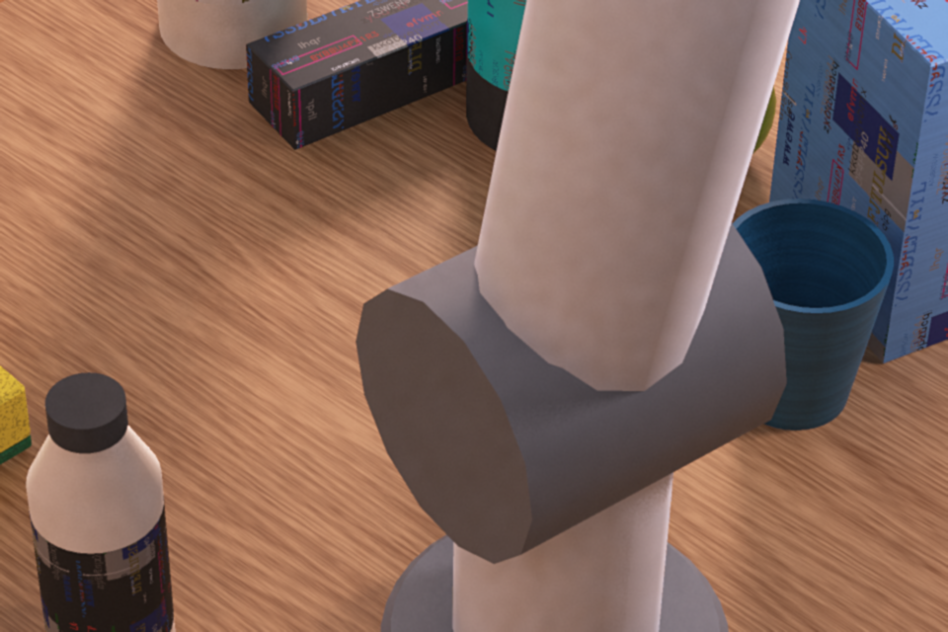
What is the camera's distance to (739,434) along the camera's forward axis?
1.017 meters

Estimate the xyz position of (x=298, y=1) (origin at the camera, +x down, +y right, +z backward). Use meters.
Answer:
(-0.158, -0.088, -1.423)

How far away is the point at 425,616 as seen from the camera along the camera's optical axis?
1.115 m

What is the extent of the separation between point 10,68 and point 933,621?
0.554 metres

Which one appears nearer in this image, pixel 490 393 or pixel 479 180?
pixel 490 393

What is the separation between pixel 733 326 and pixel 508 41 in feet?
1.241

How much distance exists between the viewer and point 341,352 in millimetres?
1275

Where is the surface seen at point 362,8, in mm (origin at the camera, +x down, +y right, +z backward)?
(-152, -55, -1399)

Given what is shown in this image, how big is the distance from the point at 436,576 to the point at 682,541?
0.397 feet

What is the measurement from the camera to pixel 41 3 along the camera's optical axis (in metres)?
1.461

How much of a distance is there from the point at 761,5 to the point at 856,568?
16.50 inches

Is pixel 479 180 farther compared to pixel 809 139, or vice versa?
pixel 479 180

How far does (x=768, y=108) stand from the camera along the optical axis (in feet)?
4.404

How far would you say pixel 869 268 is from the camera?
1.226 m

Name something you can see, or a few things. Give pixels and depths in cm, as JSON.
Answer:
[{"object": "cup", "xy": [819, 274], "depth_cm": 125.0}]

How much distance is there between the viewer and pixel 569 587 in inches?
40.74

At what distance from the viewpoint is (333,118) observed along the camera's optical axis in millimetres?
1379

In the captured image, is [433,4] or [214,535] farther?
[433,4]
